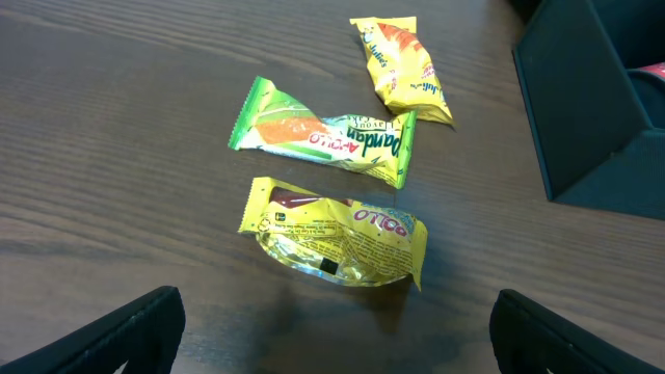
Prompt: How wide is the yellow foil packet seen at x=351, y=242 where the fingers would close on it? Reply in plain English.
Response: 4.7 cm wide.

Prompt: The yellow foil packet seen at x=351, y=242 and the green-and-orange packet seen at x=358, y=143: which one is nearer to the camera? Reply in plain English.
Response: The yellow foil packet, I think.

Prompt: What distance is the crinkled yellow snack packet seen at x=407, y=86 from the camera at? Reply in plain English.
Response: Roughly 25.5 cm from the viewpoint.

